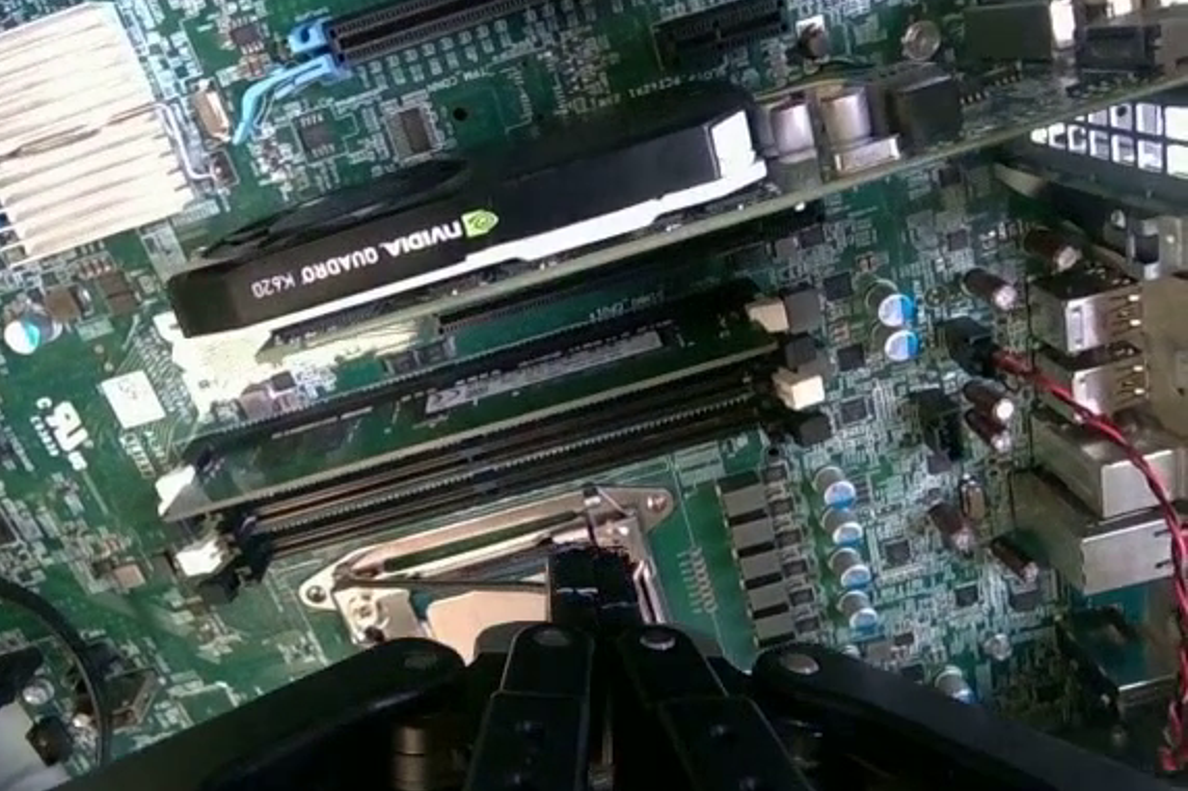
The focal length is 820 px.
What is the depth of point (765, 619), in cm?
22.0
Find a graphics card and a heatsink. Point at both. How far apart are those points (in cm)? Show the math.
Graphics card: pixel (595, 177), depth: about 11.3 cm
Heatsink: pixel (46, 113), depth: about 16.8 cm
Offset across the image: about 11.1 cm
Depth offset = 16.8 - 11.3 = 5.5 cm
Distance = sqrt(offset across the image^2 + depth offset^2) = sqrt(11.1^2 + 5.5^2) = 12.4 cm
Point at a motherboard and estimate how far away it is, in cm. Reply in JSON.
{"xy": [152, 40], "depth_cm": 17.2}
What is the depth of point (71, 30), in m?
0.161
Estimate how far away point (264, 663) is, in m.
0.231
